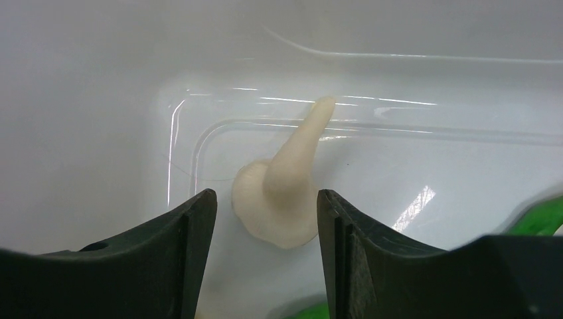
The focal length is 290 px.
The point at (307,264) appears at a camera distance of 0.197 metres.
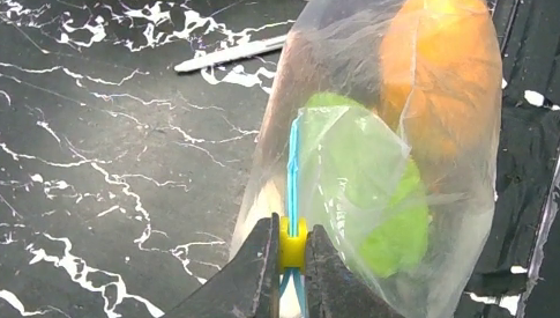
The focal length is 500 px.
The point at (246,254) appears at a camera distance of 0.118 metres.
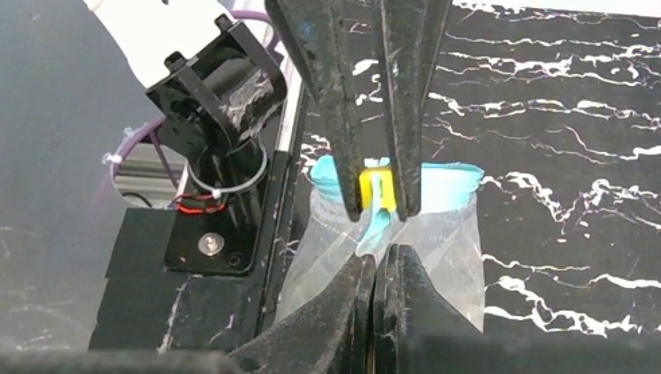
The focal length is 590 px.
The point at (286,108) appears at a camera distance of 0.567 metres.
